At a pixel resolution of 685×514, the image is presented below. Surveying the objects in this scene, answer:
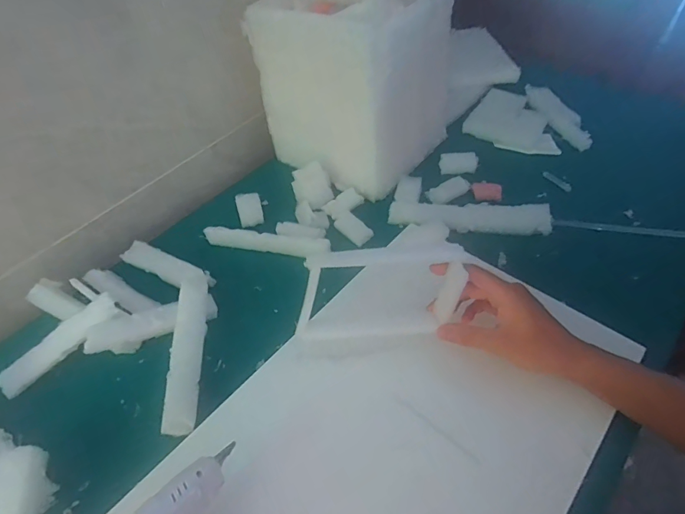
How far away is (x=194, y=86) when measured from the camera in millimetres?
616

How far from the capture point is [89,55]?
494mm

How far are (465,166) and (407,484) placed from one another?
0.46 m

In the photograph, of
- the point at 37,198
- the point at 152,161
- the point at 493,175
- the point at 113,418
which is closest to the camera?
the point at 113,418

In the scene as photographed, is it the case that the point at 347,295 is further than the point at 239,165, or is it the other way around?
the point at 239,165

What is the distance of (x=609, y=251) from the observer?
22.00 inches

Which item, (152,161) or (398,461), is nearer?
(398,461)

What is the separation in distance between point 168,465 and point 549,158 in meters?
0.67

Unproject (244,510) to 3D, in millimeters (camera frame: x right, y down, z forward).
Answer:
(-86, 221, 368)

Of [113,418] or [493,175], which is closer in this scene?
[113,418]

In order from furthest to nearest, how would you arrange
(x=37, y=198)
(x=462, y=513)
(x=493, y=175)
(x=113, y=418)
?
(x=493, y=175)
(x=37, y=198)
(x=113, y=418)
(x=462, y=513)

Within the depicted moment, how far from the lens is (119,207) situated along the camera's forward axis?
1.975ft

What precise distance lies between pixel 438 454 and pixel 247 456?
17.9 centimetres

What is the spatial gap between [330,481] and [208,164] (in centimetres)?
50.8

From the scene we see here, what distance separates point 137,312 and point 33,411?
0.14 metres

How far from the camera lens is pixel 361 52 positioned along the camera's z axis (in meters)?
0.48

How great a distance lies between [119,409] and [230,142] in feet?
1.43

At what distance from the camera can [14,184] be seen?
0.49 meters

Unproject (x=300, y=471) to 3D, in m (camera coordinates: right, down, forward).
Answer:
(-0.038, 0.198, 0.389)

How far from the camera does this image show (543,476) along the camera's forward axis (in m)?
0.37

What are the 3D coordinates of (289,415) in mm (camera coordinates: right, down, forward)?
(-53, 157, 419)

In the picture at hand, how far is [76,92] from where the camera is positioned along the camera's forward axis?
50.0 centimetres

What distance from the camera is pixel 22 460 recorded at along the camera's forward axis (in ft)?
1.24
